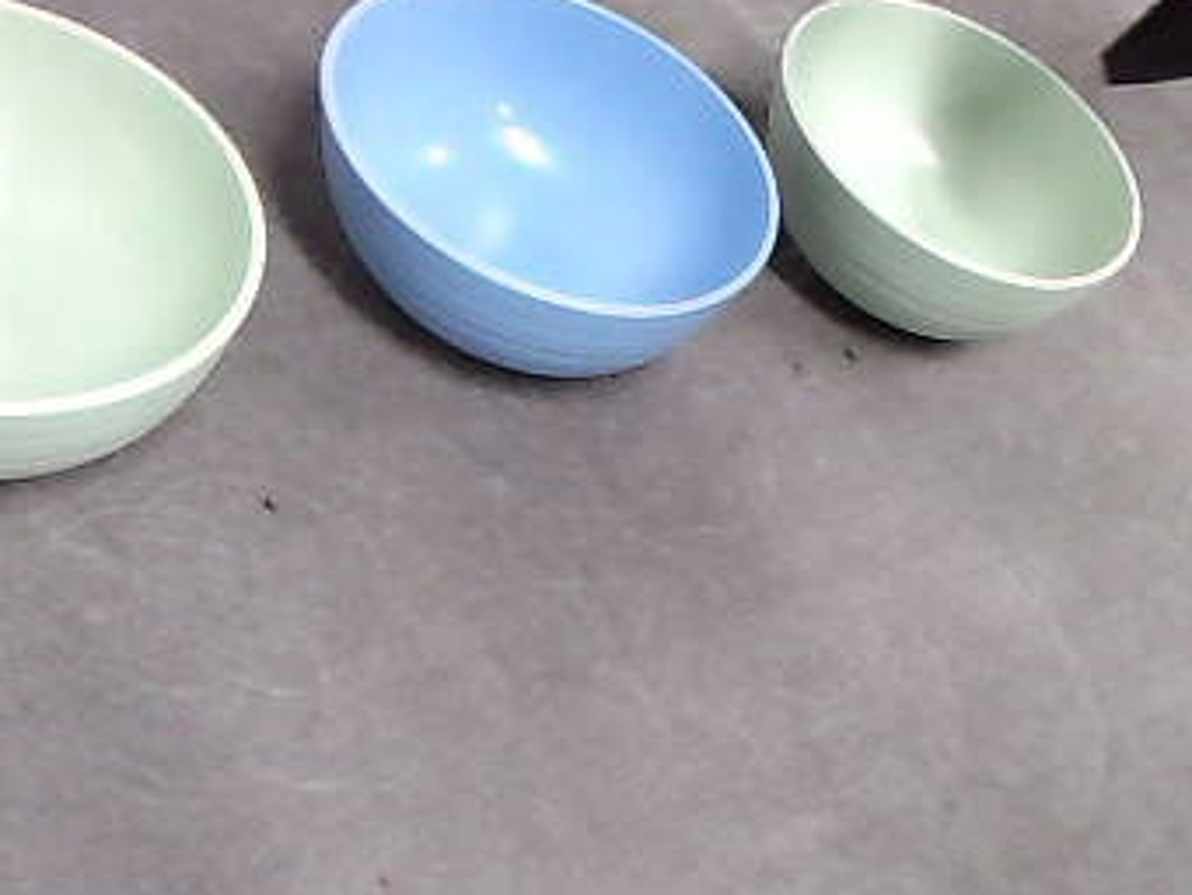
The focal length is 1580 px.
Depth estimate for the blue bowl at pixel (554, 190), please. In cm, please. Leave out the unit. 50.6
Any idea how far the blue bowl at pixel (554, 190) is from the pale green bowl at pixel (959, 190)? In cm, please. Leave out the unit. 17.7
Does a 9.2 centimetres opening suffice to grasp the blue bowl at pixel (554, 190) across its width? No.
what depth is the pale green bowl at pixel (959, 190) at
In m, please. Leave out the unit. 0.601
